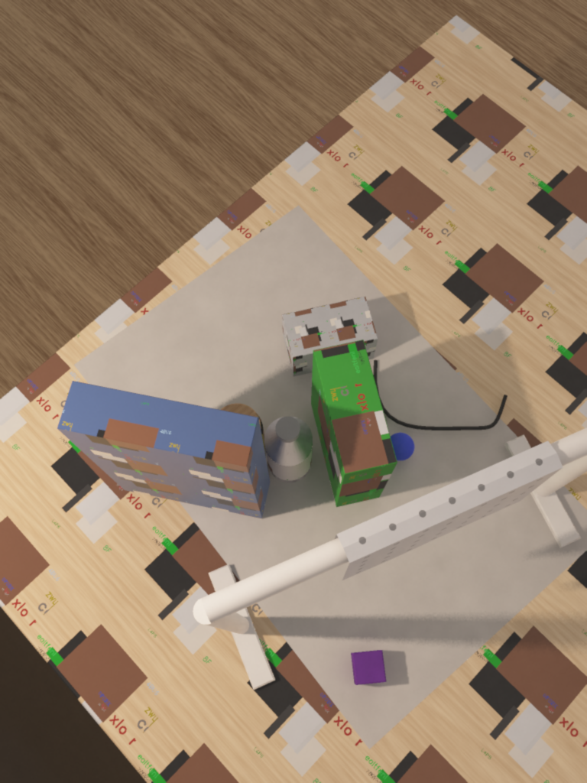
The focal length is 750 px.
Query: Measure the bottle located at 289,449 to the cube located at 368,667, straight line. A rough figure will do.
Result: approximately 29 cm
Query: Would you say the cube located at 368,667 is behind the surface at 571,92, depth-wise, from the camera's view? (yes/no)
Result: no
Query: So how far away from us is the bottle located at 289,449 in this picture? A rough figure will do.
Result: approximately 94 cm
